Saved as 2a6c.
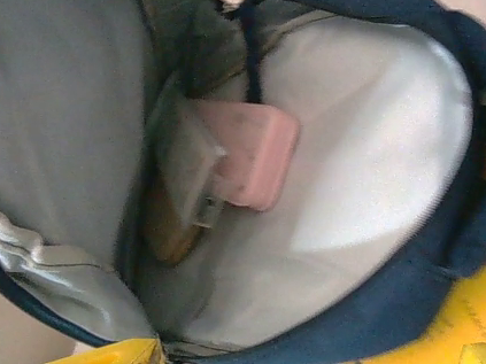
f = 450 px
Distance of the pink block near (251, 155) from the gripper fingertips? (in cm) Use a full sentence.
The pink block near (251, 155) is located 27.4 cm from the end effector's fingertips.
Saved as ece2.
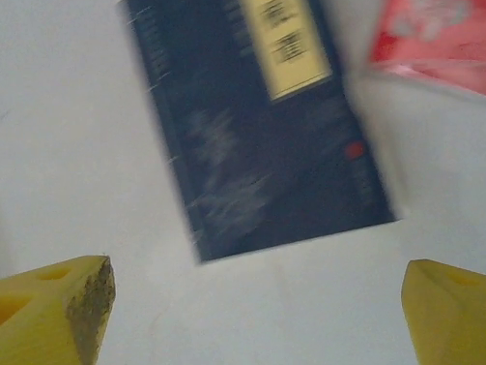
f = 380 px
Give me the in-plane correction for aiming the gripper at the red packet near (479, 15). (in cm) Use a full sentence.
The planar move that aligns the end effector with the red packet near (479, 15) is 10.7 cm to the right and 4.5 cm up.
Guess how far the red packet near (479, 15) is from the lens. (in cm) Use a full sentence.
The red packet near (479, 15) is at a depth of 18.2 cm.
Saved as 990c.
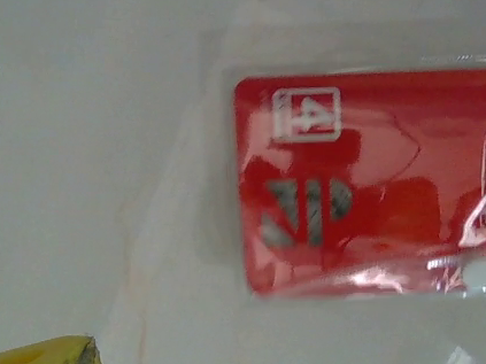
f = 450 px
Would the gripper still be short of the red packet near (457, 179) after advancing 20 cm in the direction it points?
no
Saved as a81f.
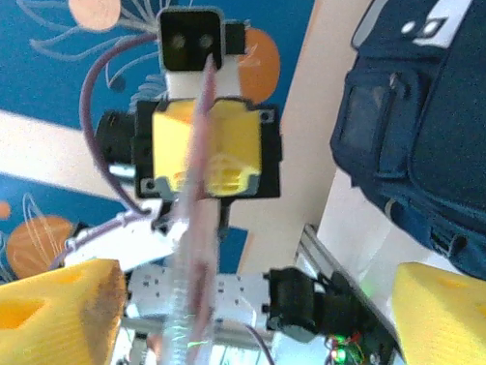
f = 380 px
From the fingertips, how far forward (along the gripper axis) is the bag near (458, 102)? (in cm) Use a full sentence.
In the gripper's forward direction, the gap from the tips to the bag near (458, 102) measures 23.4 cm.
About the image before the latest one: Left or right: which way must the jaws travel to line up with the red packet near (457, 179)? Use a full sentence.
For alignment with the red packet near (457, 179), the direction of travel is right.
